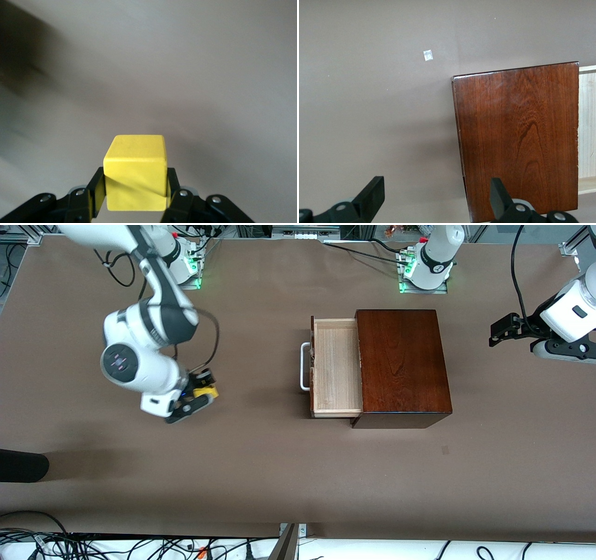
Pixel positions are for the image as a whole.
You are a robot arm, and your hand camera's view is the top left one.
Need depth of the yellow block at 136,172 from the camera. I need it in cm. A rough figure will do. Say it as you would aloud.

fourteen centimetres

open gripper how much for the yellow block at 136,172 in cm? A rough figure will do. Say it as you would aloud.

five centimetres

